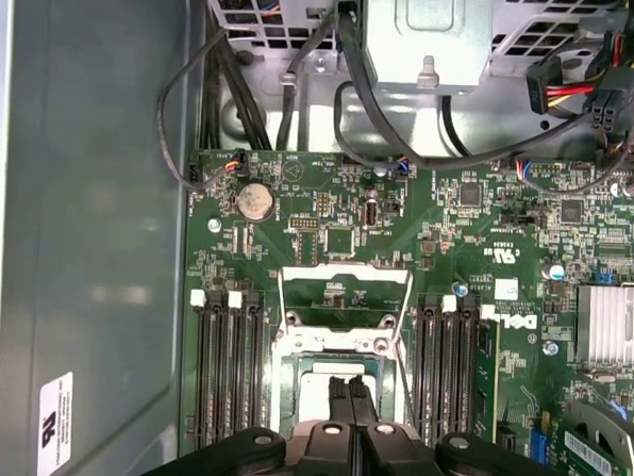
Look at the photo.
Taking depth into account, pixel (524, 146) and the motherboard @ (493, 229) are 5 cm apart.
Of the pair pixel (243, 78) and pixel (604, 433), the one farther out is pixel (243, 78).
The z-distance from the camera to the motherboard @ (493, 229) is 24 cm.
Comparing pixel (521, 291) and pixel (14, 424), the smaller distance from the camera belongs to pixel (14, 424).
